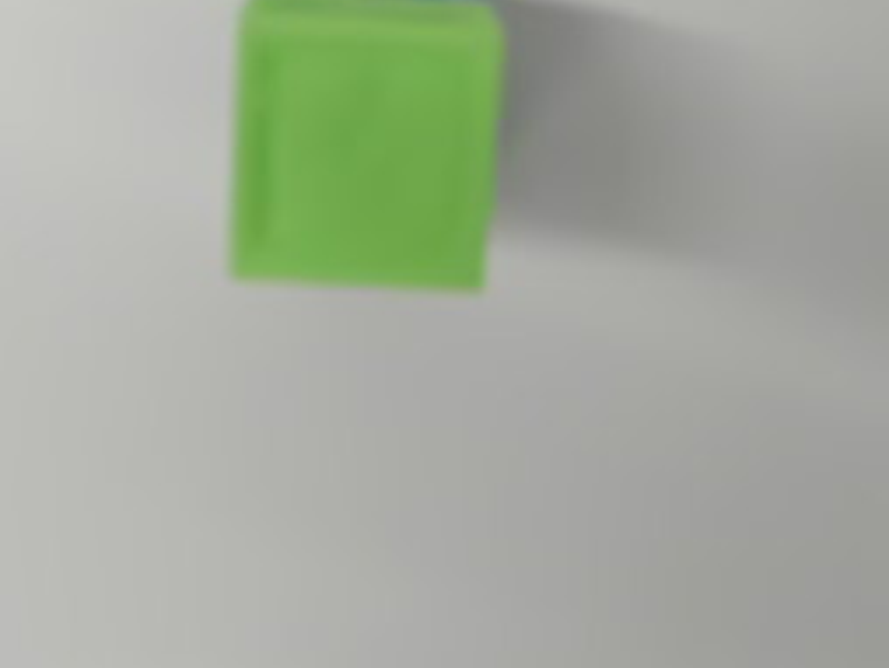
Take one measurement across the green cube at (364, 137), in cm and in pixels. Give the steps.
True span ≈ 5.2 cm
Opposite edges: (240, 133), (495, 143)
Span in pixels = √((495 − 240)² + (143 − 133)²) = 255 px
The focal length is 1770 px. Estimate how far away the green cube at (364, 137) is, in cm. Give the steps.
Distance = focal length × true span ÷ span in pixels = 1770 × 5.2 ÷ 255 = 36.1 cm
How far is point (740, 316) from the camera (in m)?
0.479
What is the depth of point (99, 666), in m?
0.509
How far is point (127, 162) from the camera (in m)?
0.468
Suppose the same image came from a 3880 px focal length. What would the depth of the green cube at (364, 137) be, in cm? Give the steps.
Distance = focal length × true span ÷ span in pixels = 3880 × 5.2 ÷ 255 = 79.1 cm
